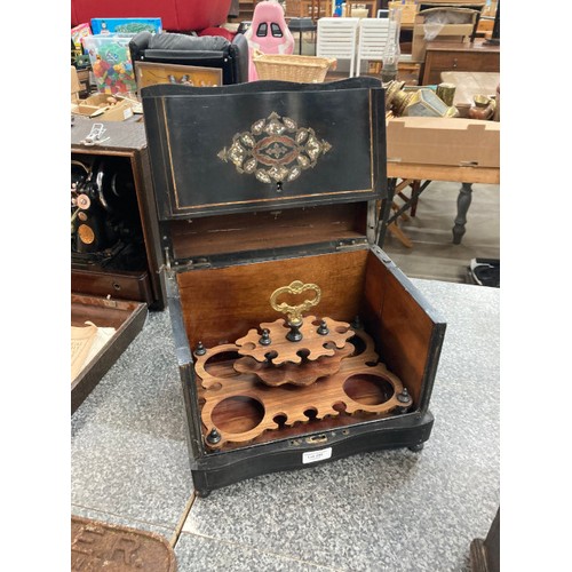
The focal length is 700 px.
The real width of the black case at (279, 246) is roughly 0.282 meters.
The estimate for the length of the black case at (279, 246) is 0.504 meters.
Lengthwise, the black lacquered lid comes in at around 0.302 meters.
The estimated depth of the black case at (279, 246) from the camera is 0.945 meters.
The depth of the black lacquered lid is 0.900 meters.
